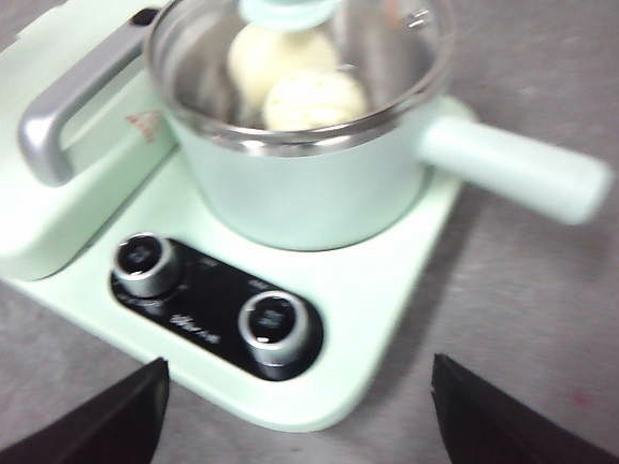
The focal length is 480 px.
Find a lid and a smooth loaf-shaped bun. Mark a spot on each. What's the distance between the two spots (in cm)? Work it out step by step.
Lid: pixel (270, 77), depth ≈ 28.4 cm
Smooth loaf-shaped bun: pixel (310, 99), depth ≈ 26.2 cm
Gap across the image ≈ 3.0 cm
Depth gap = 28.4 − 26.2 = 2.2 cm
Straight-line distance = √(gap across the image² + depth gap²) = √(3.0² + 2.2²) = 3.7 cm
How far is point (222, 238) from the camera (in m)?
0.295
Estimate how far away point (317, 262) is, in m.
0.279
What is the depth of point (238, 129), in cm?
21.6
